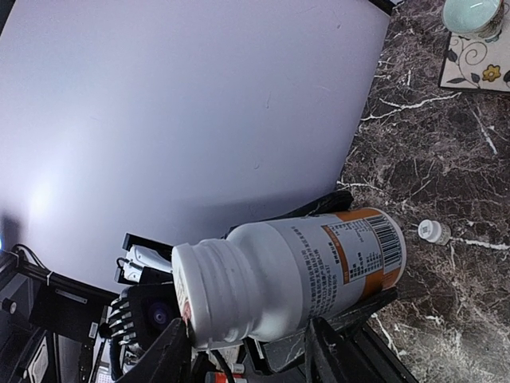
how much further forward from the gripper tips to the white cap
7.3 inches.
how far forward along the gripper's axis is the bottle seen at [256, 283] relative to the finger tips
0.4 inches.
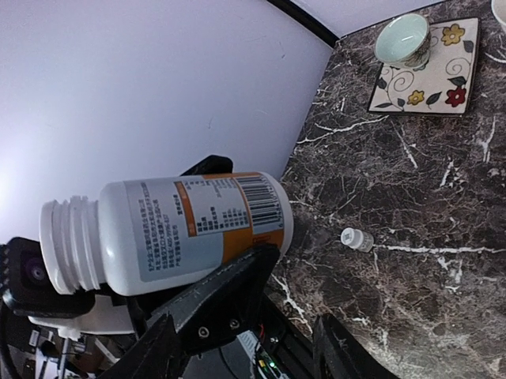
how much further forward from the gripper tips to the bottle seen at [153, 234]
0.6 inches.
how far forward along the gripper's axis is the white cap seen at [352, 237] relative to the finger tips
9.1 inches.
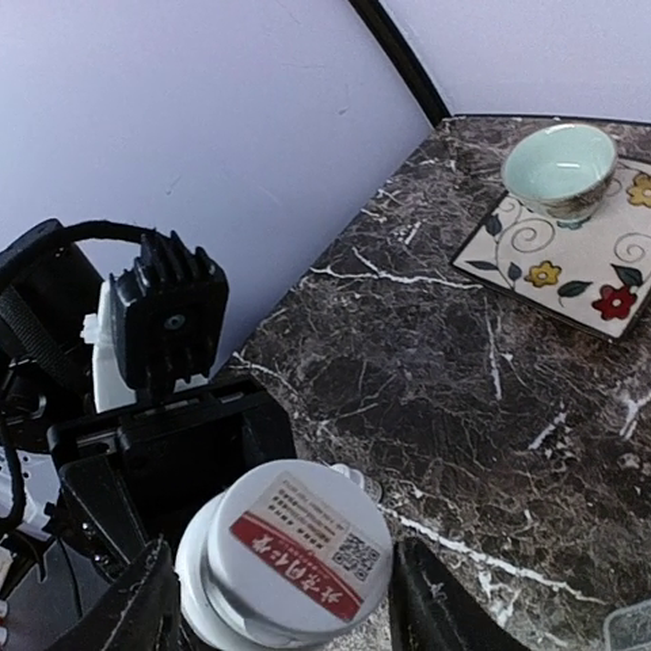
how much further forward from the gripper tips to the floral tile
10.7 inches.
